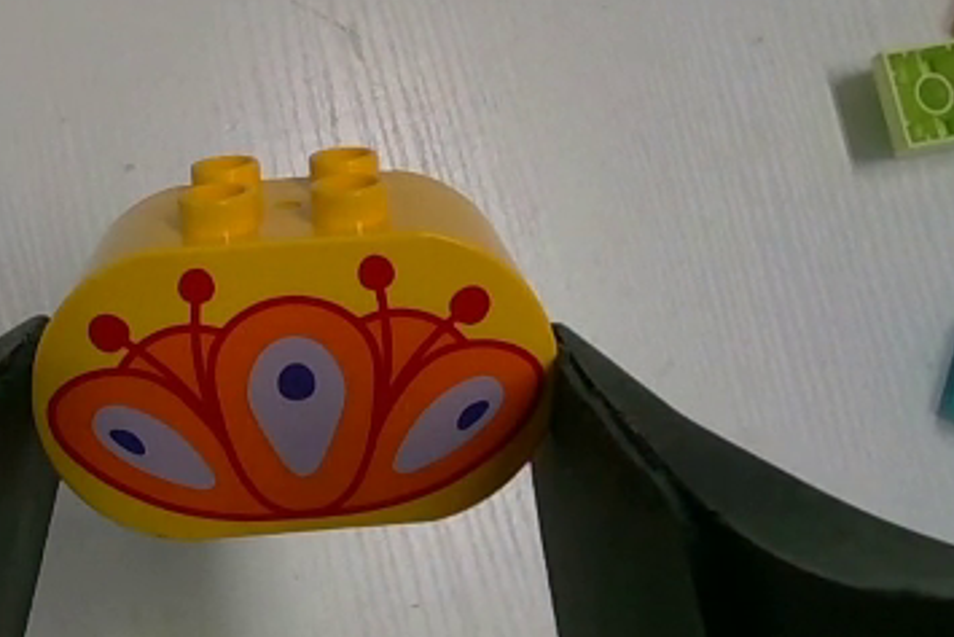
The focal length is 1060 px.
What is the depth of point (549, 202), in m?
0.33
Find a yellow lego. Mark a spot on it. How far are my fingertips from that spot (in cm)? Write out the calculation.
Where the fingertips would meet: at (300, 348), depth ≈ 14.9 cm
Yellow lego: at (318, 350), depth ≈ 12.2 cm
Forward = object depth - fingertip depth = 12.2 - 14.9 = -2.7 cm
Right of the fingertips ≈ 0.3 cm
Down from the fingertips ≈ -0.3 cm
Straight-line distance = √(forward² + right² + down²) = √((-2.7)² + 0.3² + (-0.3)²) = 2.7 cm
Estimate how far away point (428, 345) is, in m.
0.12
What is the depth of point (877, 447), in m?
0.33
